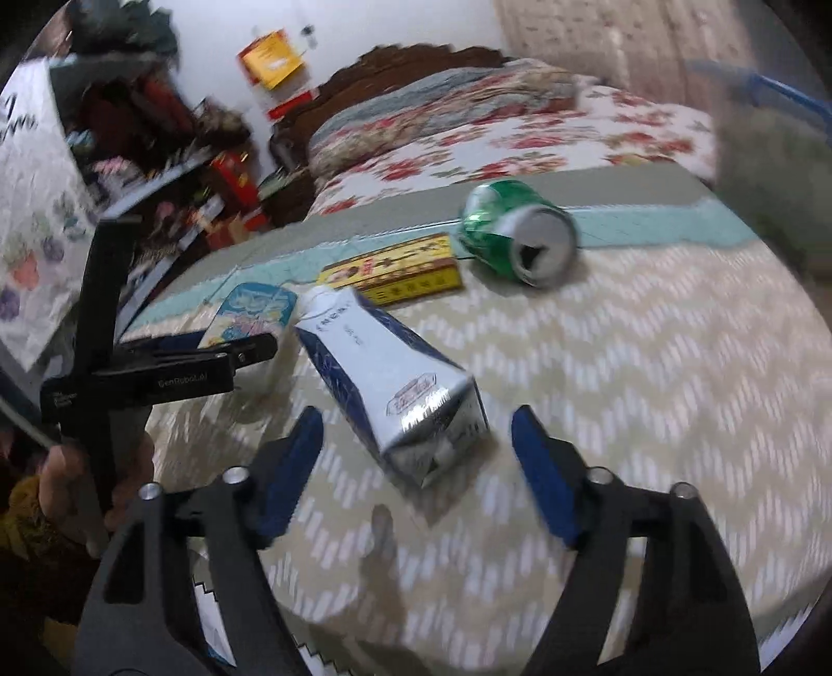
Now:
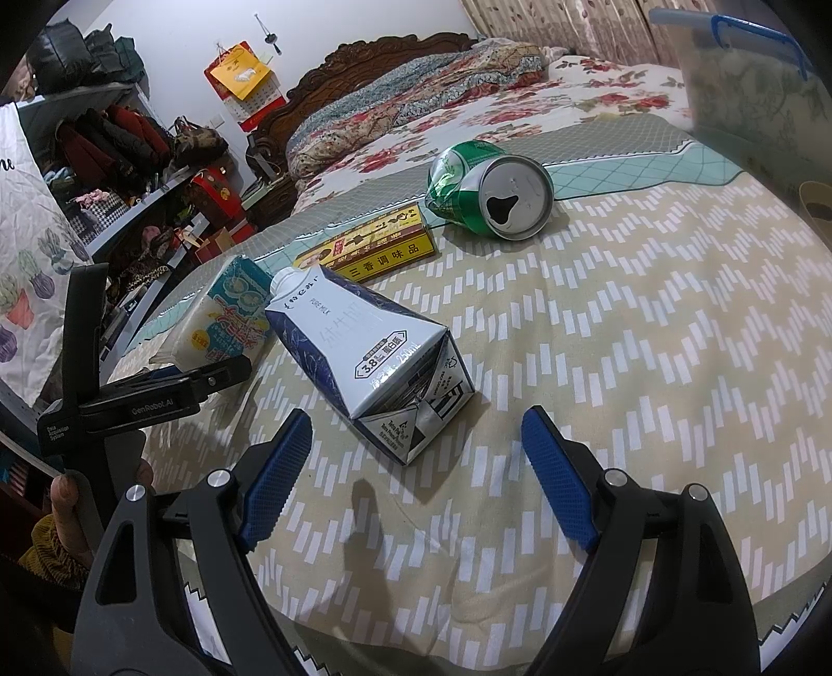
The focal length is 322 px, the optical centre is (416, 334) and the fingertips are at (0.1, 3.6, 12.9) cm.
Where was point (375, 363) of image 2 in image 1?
[405, 401]
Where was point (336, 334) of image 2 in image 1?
[368, 366]
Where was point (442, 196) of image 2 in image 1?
[473, 232]
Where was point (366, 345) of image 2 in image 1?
[398, 383]
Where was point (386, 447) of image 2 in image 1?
[405, 473]
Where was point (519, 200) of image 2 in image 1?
[547, 250]
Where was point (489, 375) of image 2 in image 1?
[504, 413]
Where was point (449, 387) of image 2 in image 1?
[467, 424]
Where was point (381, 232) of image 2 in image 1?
[412, 259]
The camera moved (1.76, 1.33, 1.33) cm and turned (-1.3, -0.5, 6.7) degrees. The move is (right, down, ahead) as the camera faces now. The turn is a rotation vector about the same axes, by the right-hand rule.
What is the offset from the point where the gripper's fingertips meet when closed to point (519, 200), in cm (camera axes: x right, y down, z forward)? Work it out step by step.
In image 1: (547, 250)
Lens distortion: too large to triangulate
Depth ≈ 18.3 cm
Right of the camera ≈ 6.5 cm
Down from the camera ≈ -8.4 cm
From the fingertips = (right, down, depth) - fingertips = (6.5, -8.4, 18.3) - (0.1, 3.6, 12.9) = (6.4, -12.0, 5.4) cm
Between the fingers? no
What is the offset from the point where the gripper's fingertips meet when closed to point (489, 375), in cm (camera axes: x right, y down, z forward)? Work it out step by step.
In image 1: (504, 413)
Lens distortion: too large to triangulate
Depth ≈ 14.1 cm
Right of the camera = (x - centre x) × depth / focal length = (489 - 416) × 14.1 / 322 = 3.2 cm
Down from the camera = (y - centre y) × depth / focal length = (375 - 334) × 14.1 / 322 = 1.8 cm
From the fingertips = (right, down, depth) - fingertips = (3.2, 1.8, 14.1) - (0.1, 3.6, 12.9) = (3.1, -1.8, 1.2) cm
Between the fingers? no
